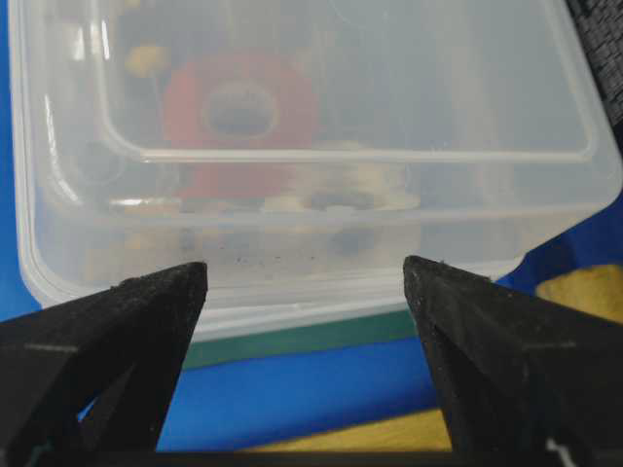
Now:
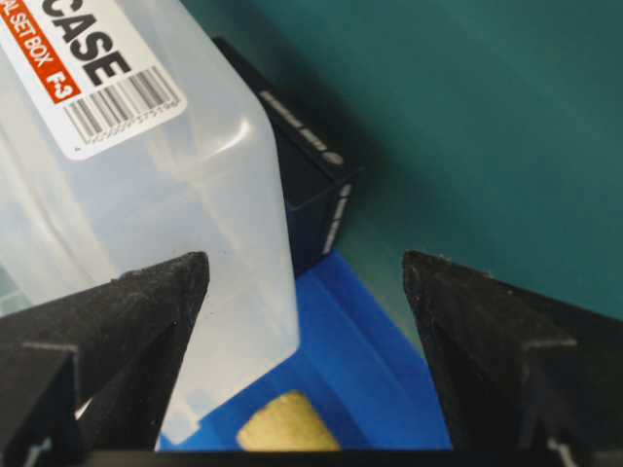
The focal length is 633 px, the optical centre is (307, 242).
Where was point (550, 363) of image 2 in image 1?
on the gripper
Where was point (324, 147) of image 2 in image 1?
out of view
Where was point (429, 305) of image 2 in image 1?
on the gripper
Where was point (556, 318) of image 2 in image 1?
on the gripper
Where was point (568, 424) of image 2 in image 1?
on the gripper
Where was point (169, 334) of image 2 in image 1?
on the gripper
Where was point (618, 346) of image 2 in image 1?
on the gripper
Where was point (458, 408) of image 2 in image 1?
on the gripper
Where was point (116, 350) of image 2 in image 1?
on the gripper
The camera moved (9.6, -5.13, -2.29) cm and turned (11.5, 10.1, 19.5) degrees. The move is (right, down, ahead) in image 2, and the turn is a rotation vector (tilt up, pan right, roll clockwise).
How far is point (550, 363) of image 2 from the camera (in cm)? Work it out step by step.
Match in image 1: it moves with the camera, so can't triangulate
Depth by eye: about 8.2 cm
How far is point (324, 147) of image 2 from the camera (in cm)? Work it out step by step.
Match in image 1: out of view, so can't triangulate
Depth by eye: about 34.3 cm
